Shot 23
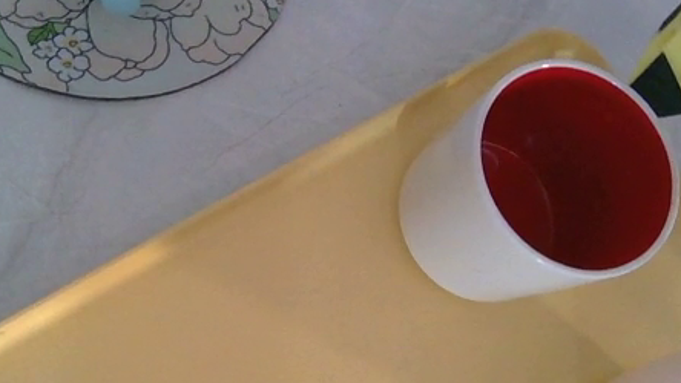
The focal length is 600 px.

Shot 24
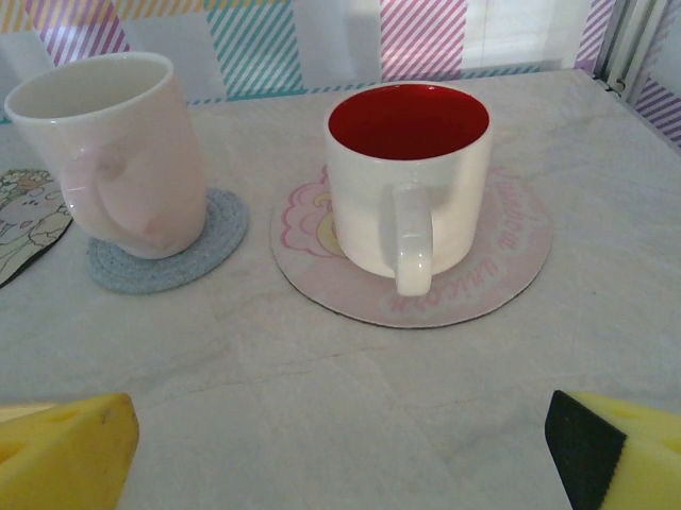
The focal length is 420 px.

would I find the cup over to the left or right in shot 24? Left.
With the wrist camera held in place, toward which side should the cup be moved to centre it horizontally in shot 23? Left.
